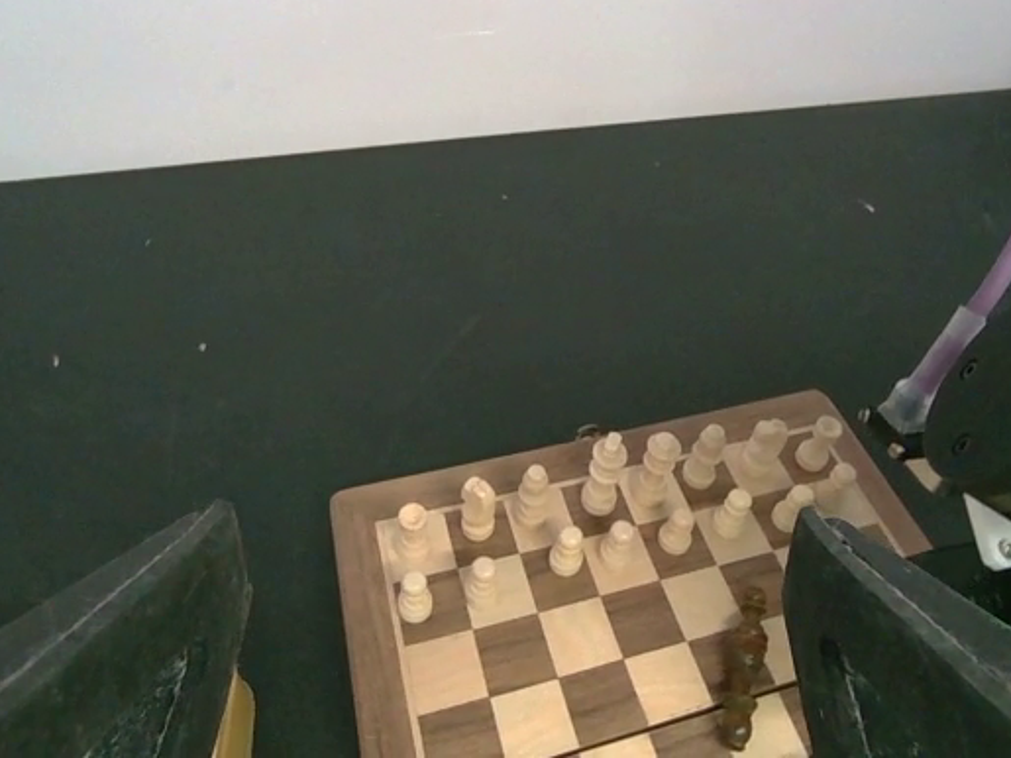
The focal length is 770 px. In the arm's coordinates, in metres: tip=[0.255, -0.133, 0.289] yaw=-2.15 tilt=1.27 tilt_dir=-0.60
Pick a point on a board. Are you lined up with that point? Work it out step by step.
Board: at (595, 660)
Spot straight below the gripper: below the image
Error right in the image ≈ 0.056 m
Error up in the image ≈ 0.088 m
Image right, in the arm's axes = (cos(yaw), sin(yaw)) = (cos(-2.15), sin(-2.15)) = (-0.547, -0.837)
Image up, in the arm's axes = (-sin(yaw), cos(yaw)) = (0.837, -0.547)
Move = error right × image right + error up × image up = 0.056 × (-0.547, -0.837) + 0.088 × (0.837, -0.547) = (0.043, -0.095) m
Goal = tip + move = (0.255, -0.133) + (0.043, -0.095) = (0.298, -0.228) m
Distance to move = √(0.043² + (-0.095)²) = 0.104 m
Lined up (within 0.02 m)? 0.104 ≥ 0.02, so no
